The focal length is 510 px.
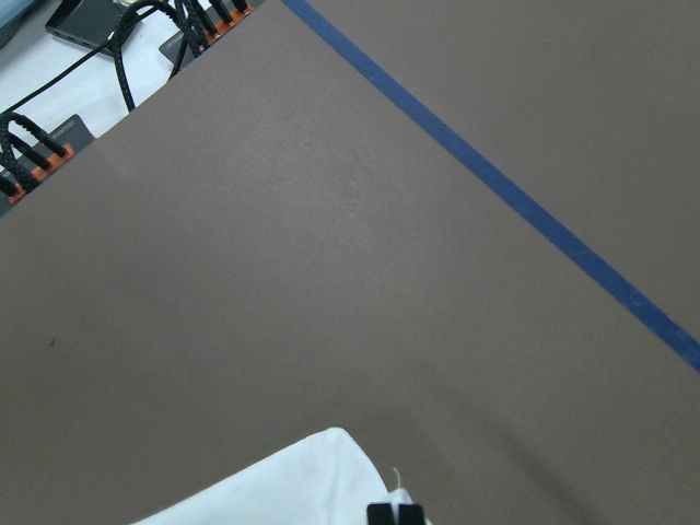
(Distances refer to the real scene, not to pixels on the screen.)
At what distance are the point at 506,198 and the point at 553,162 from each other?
0.030 metres

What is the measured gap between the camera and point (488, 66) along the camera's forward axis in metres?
0.268

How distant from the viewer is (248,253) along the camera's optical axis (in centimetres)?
25.3

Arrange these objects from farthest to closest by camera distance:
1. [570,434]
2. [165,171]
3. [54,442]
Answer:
[165,171] > [54,442] > [570,434]

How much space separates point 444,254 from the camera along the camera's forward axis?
240mm

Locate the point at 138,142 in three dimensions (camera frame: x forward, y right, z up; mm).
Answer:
(281, -118, 66)

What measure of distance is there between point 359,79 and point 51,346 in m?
0.210

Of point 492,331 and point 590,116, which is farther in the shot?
point 590,116

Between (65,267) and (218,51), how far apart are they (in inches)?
5.79

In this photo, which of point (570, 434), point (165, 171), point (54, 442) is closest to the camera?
point (570, 434)

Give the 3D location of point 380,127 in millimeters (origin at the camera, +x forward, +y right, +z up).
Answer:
(265, 15, 70)

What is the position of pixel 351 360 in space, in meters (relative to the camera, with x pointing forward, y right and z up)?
(0.231, 0.000, -0.045)

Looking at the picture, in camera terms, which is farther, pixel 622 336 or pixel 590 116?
pixel 590 116

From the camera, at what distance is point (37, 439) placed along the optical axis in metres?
0.237

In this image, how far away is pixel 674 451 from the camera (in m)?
0.204

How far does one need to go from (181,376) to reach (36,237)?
0.379ft

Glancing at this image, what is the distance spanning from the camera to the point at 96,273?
26.0 cm

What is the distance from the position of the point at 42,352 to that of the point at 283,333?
12.3 cm

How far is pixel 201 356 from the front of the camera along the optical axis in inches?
9.45

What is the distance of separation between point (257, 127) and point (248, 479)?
0.578ft

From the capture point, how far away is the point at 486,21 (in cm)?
27.6

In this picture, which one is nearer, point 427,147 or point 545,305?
point 545,305

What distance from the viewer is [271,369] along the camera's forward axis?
0.234 meters
